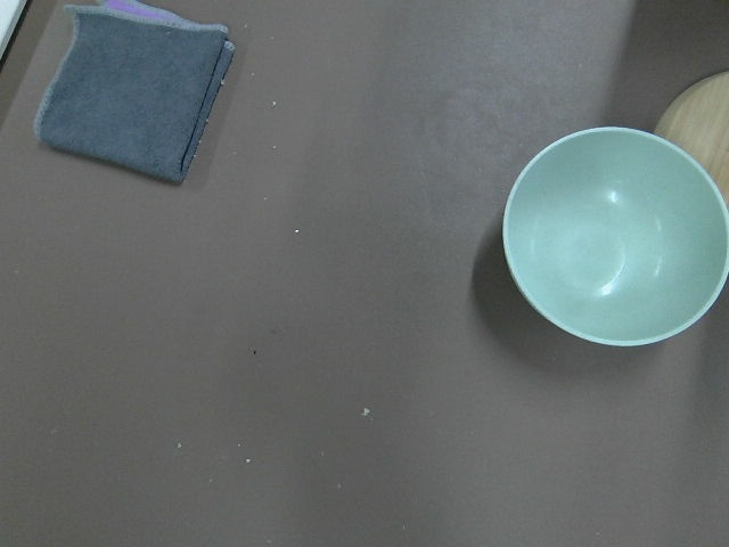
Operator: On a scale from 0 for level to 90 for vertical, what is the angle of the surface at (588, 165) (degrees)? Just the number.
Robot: 55
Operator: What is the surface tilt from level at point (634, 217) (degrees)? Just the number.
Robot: 30
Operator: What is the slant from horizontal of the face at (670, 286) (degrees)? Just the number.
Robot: 55
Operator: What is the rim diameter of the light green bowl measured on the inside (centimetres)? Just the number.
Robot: 12.6
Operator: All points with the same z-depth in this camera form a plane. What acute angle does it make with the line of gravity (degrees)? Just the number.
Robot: 81
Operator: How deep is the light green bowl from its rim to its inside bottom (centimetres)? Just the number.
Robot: 4.6
